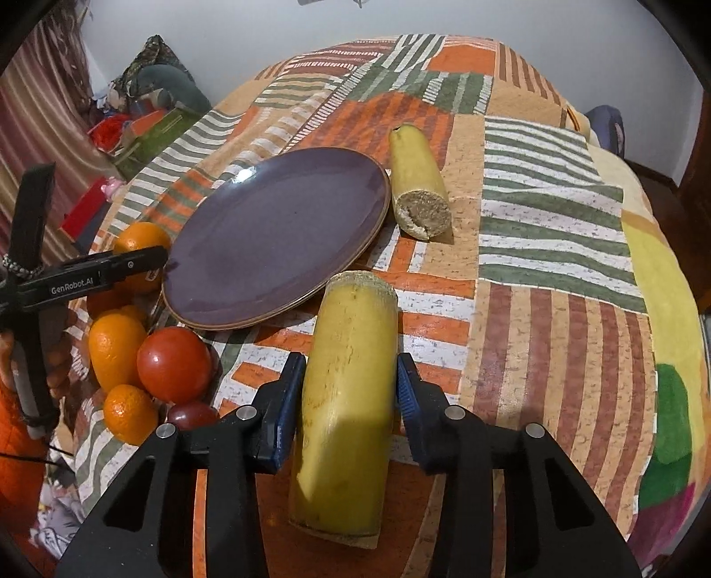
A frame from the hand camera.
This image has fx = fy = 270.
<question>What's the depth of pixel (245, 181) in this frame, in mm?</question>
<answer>The depth is 242 mm.</answer>
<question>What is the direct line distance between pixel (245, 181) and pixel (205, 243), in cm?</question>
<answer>approx 7.7 cm</answer>
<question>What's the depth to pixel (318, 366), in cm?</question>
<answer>The camera is 10.0 cm from pixel (318, 366).</answer>
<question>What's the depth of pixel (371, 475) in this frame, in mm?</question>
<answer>The camera is 77 mm from pixel (371, 475).</answer>
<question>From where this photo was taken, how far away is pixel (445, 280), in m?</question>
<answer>Close to 0.143 m.</answer>
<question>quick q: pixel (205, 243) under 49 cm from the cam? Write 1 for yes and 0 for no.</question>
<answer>1</answer>
